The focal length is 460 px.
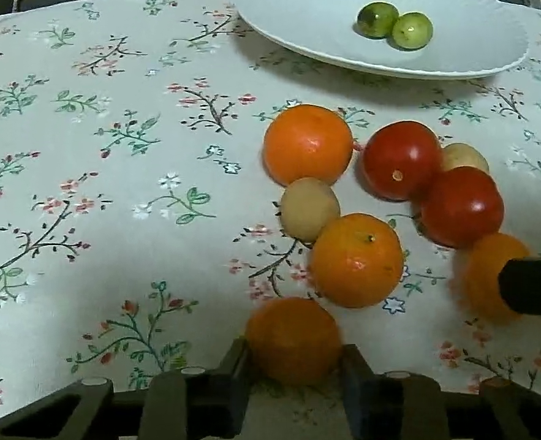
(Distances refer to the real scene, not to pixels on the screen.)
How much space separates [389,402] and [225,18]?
0.331 metres

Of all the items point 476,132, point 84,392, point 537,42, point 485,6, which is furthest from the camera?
point 537,42

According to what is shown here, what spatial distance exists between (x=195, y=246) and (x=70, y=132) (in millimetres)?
124

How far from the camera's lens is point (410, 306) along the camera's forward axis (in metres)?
0.181

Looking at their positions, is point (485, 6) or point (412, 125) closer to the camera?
point (412, 125)

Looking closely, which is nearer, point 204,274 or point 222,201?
point 204,274

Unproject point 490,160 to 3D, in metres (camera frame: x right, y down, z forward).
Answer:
(0.125, -0.036, 0.239)

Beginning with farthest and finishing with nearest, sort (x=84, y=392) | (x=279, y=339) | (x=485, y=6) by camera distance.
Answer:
(x=485, y=6), (x=279, y=339), (x=84, y=392)

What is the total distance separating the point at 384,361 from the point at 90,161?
7.21 inches

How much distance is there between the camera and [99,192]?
0.223m

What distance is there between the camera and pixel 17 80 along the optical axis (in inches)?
11.52

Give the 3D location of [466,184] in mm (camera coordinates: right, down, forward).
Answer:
(87, -17, 191)

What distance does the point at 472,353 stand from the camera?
167 millimetres

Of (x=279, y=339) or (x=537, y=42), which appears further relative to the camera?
(x=537, y=42)

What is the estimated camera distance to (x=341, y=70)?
0.964 ft

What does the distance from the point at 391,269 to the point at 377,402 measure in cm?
7.9

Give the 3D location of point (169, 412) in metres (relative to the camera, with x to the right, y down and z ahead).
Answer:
(-0.020, 0.037, 0.083)

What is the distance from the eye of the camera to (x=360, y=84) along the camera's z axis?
0.285 metres

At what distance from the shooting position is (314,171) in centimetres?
21.0

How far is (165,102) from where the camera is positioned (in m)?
0.271

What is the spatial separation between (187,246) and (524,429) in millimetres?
160

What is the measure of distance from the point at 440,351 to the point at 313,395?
0.179 ft

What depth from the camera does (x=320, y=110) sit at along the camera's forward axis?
217 millimetres
